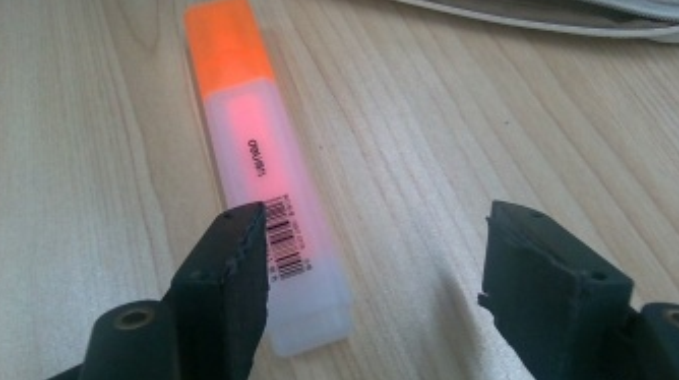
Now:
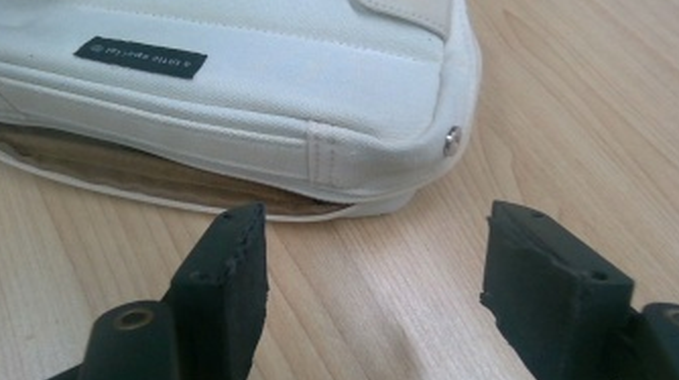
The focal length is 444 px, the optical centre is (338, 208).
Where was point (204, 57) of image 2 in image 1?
out of view
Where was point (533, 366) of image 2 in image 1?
on the gripper
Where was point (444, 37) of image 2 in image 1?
out of view
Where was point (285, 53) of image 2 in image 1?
out of view
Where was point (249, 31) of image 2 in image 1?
out of view
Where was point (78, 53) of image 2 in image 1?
out of view
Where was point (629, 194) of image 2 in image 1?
out of view
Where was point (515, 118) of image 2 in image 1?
out of view
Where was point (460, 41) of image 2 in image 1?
out of view
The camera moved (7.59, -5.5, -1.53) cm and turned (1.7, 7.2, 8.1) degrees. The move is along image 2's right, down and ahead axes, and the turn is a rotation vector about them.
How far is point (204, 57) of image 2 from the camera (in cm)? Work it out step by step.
In image 1: out of view, so can't triangulate
Depth by eye ≈ 14.5 cm
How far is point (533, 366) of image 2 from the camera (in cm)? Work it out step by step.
In image 1: it moves with the camera, so can't triangulate
Depth by eye ≈ 8.3 cm
